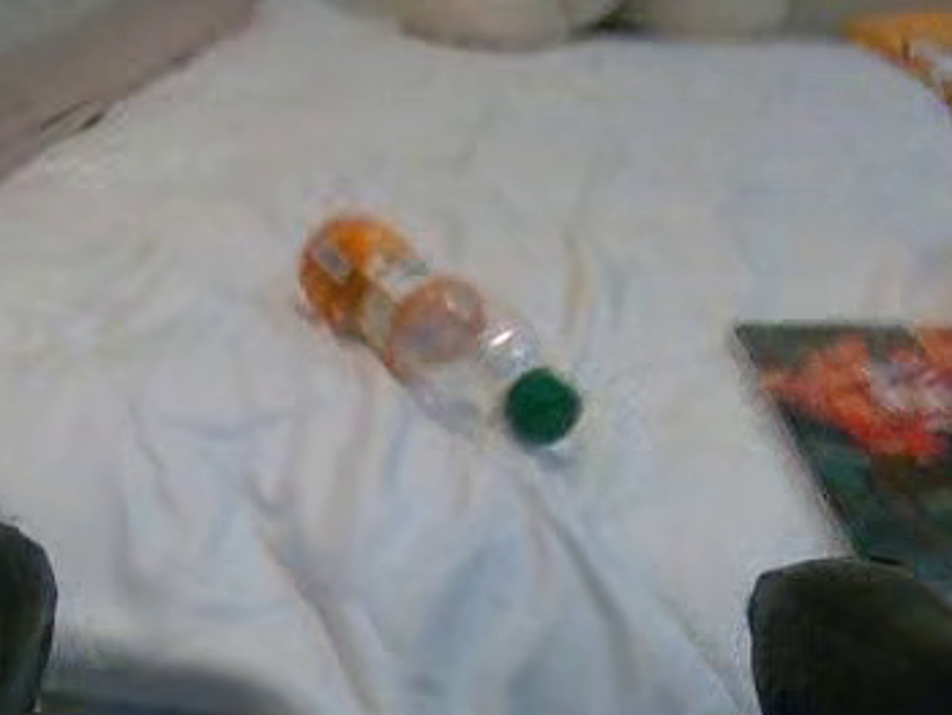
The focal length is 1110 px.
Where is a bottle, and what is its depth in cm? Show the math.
Position in the image: (462, 350)
Opposite edges: (407, 383), (474, 286)
Apparent size = sqrt((474 - 407)^2 + (383 - 286)^2) = 118 px
Physical size: about 5.9 cm
Depth = focal length * physical size / apparent size = 1110 * 5.9 / 118 = 55.5 cm
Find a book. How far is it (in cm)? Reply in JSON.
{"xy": [942, 468], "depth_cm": 48.7}
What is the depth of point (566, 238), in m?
0.726
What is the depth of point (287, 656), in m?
0.425
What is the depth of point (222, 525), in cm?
46.8
